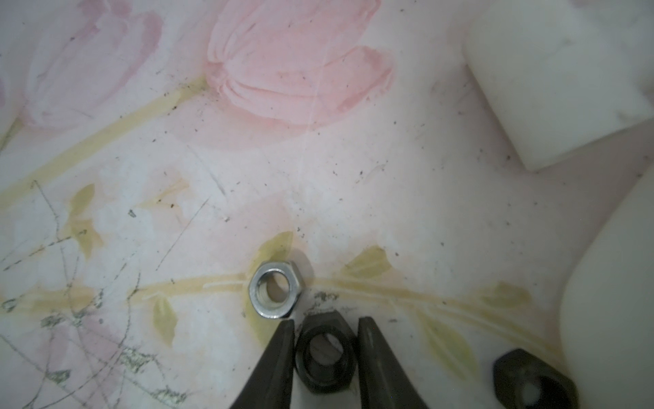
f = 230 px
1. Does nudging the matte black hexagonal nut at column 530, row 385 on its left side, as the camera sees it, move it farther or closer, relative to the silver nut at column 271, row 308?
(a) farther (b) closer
(a)
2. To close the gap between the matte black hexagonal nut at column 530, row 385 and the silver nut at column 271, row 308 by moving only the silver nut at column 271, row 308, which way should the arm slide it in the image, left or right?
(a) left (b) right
(b)
